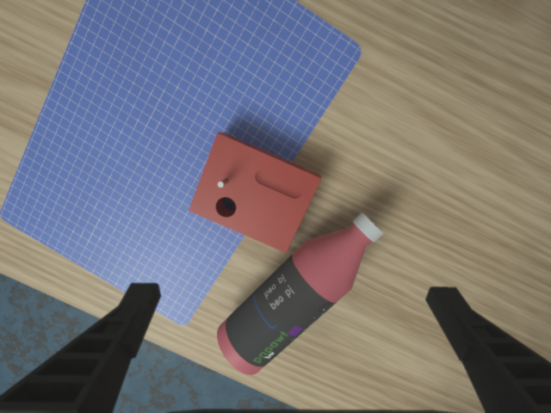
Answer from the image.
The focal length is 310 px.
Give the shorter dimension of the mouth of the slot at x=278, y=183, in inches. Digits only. 0.6
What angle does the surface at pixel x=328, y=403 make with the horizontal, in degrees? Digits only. 0
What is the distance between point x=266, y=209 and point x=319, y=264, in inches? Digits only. 3.1
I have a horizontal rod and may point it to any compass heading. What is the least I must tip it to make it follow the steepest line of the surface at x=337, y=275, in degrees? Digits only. 27
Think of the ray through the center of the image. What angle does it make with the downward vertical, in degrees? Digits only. 14
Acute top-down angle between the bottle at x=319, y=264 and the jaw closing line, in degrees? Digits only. 49
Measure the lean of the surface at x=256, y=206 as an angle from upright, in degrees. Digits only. 90
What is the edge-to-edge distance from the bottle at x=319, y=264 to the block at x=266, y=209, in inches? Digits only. 0.2
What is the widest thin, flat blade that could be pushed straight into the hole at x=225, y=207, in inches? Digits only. 0.9
